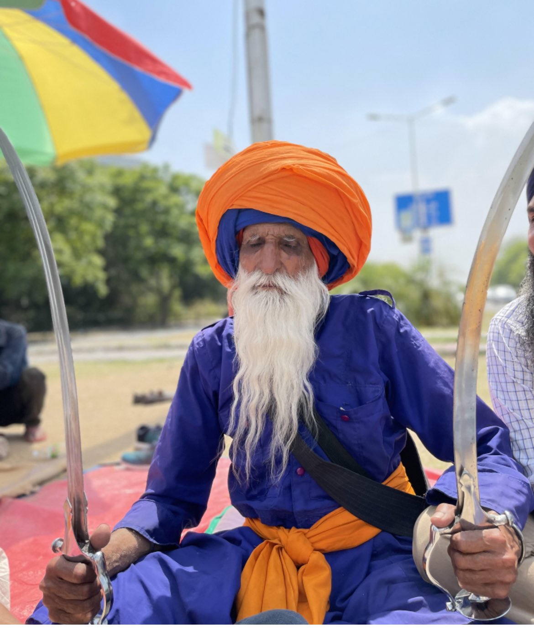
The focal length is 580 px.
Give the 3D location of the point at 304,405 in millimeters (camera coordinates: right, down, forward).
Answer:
(112, 270, 1744)

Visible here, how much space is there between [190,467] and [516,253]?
79373mm

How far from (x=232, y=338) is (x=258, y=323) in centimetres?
11

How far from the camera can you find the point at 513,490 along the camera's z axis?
147 cm

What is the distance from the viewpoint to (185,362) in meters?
1.93

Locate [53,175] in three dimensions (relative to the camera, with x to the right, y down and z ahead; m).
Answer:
(-8.28, -5.45, 22.47)

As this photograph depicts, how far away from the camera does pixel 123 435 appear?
16.8 feet

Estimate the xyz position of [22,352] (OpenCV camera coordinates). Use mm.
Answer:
(-1948, 296, 4613)

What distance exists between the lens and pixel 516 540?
4.40 feet

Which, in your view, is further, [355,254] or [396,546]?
[355,254]

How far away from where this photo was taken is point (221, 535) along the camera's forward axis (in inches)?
72.6

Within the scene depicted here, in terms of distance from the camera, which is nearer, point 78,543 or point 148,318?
point 78,543

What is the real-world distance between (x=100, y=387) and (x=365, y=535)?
6.95 metres

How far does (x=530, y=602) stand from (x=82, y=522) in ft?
3.71

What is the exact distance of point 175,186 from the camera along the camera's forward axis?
1374 inches

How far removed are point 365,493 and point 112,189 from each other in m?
32.7

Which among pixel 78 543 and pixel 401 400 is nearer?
pixel 78 543

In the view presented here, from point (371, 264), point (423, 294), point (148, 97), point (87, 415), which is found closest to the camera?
point (148, 97)

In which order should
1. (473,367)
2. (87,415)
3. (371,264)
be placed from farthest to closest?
1. (371,264)
2. (87,415)
3. (473,367)

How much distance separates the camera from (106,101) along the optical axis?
16.7 feet

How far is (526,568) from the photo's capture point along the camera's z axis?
1508 mm

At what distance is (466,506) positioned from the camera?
3.94 ft

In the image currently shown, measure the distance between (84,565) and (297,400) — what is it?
72cm
